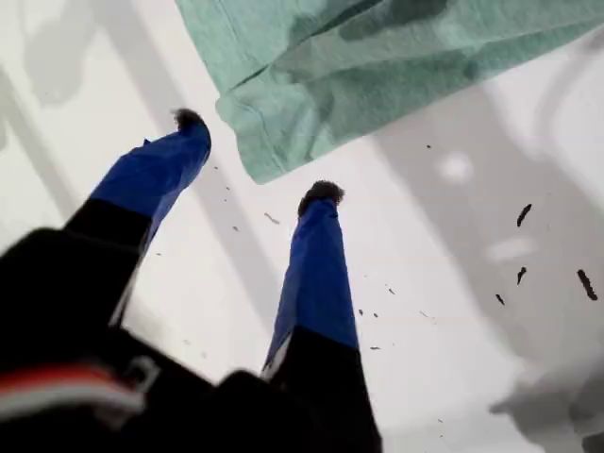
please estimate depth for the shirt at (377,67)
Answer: 20.2 centimetres
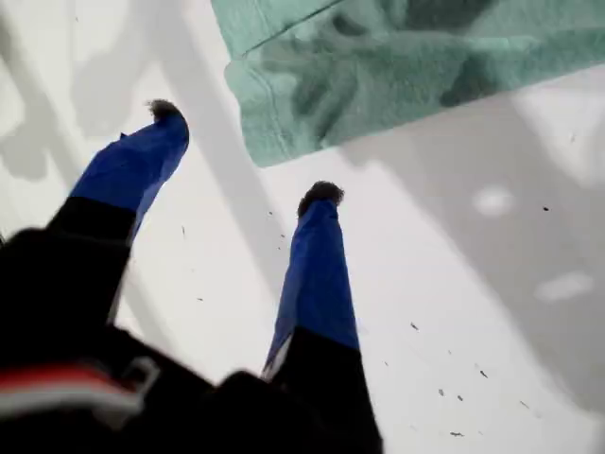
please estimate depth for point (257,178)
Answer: 23.1 centimetres
